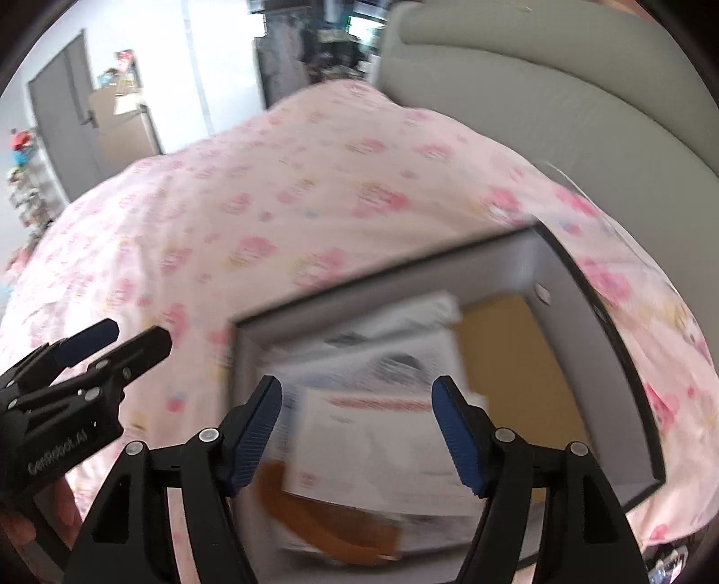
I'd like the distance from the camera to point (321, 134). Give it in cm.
63.3
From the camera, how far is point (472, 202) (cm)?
38.4
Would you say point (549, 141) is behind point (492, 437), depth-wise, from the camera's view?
Yes
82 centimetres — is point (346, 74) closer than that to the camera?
No
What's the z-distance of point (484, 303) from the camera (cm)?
27.0
